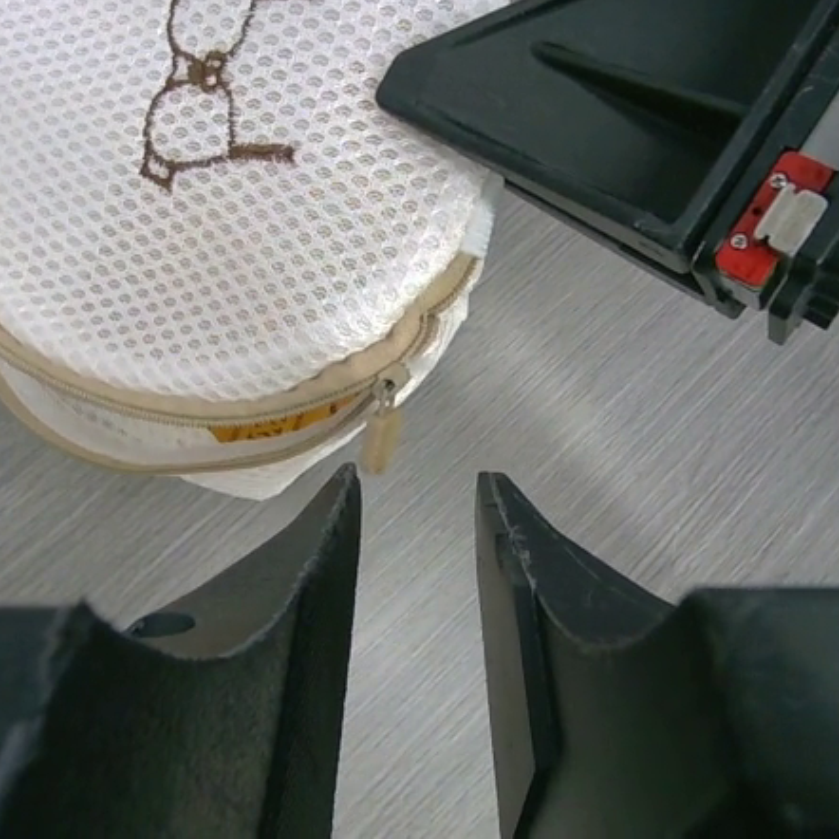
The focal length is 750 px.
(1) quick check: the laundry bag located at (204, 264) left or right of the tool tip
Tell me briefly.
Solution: From the hand's current position, the laundry bag located at (204, 264) is to the left.
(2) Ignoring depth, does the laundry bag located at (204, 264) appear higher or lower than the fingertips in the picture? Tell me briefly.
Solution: The laundry bag located at (204, 264) is higher in the picture.
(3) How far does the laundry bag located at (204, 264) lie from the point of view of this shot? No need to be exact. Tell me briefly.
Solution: The z-distance from the camera to the laundry bag located at (204, 264) is 17 centimeters.
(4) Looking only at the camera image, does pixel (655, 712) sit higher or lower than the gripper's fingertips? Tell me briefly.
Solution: In the camera image, pixel (655, 712) appears lower than the gripper's fingertips.
